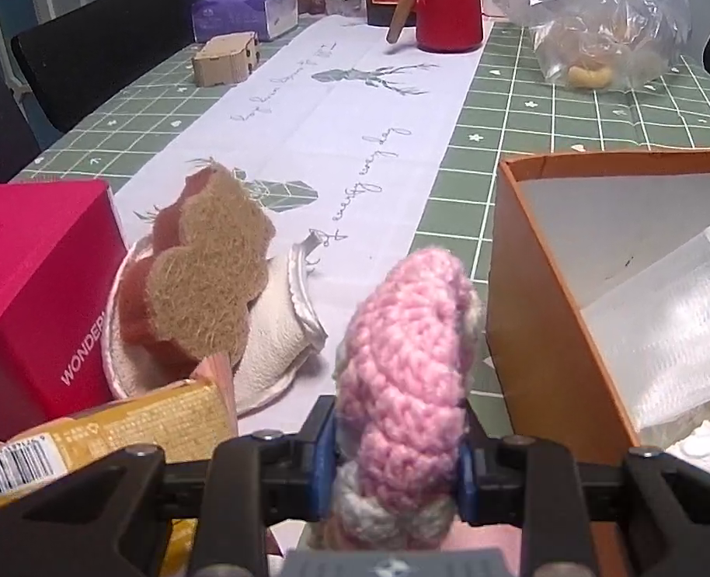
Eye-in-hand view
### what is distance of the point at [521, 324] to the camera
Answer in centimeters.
around 26.0 centimeters

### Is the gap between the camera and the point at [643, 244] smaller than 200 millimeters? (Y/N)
N

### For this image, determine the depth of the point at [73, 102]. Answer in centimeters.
around 71.8 centimeters

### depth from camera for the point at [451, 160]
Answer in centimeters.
around 51.0 centimeters

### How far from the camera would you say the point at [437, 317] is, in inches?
around 4.7 inches

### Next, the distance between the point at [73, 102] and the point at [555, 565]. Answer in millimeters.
around 834 millimeters

